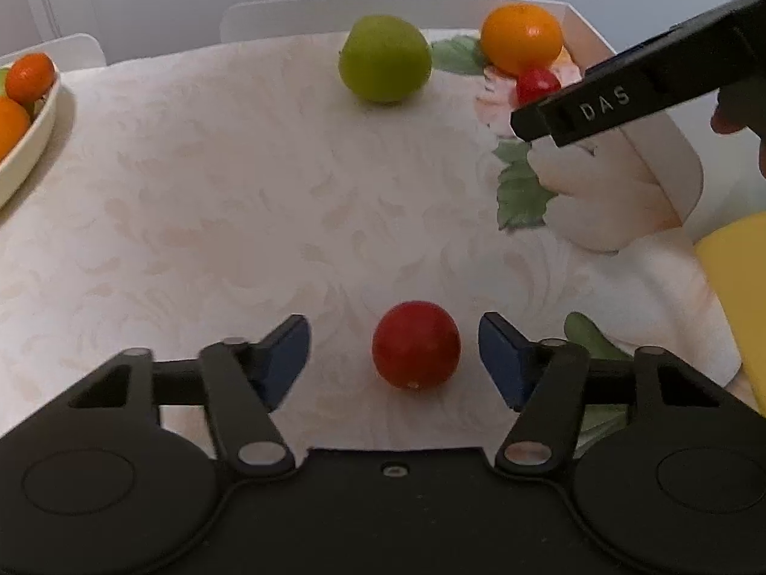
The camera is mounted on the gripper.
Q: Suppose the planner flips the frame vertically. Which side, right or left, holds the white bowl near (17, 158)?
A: Left
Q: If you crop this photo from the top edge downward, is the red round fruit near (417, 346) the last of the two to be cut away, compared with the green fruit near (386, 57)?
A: Yes
